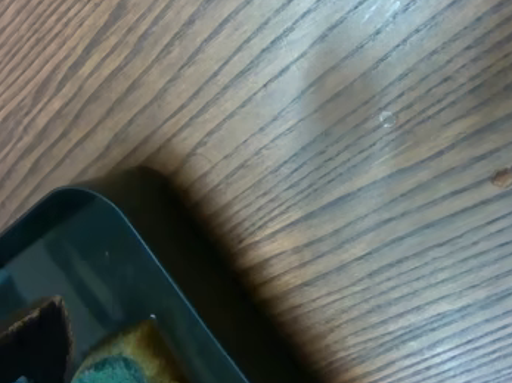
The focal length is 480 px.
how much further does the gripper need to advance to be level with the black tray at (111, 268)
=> 127 mm
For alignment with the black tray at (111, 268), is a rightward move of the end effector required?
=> No
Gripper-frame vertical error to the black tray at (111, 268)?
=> 90 mm down
